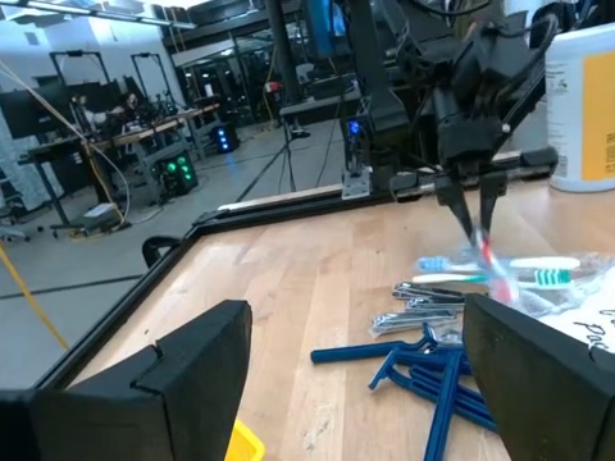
the spot at pixel [255, 36] z-depth (meters) ... 5.44
lens-to-spot at pixel [510, 113] distance (meters) ... 0.65
camera depth of the spot at pixel [336, 45] (meters) ... 1.17
